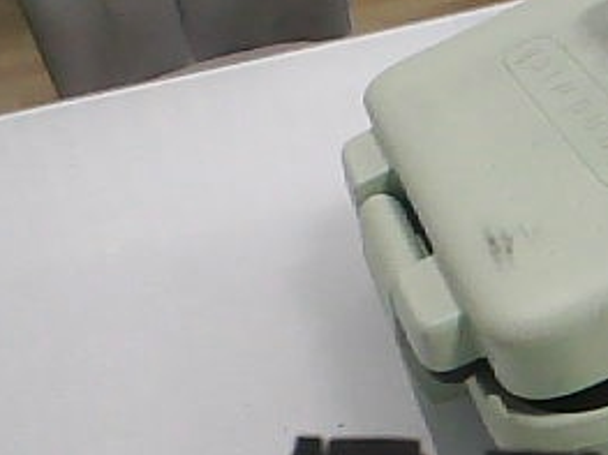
[INFO] pixel (176, 28) camera distance: 178.3cm
[INFO] pixel (396, 269) depth from viewpoint: 46.8cm
[INFO] direct distance pixel (193, 396)–pixel (158, 222): 18.6cm
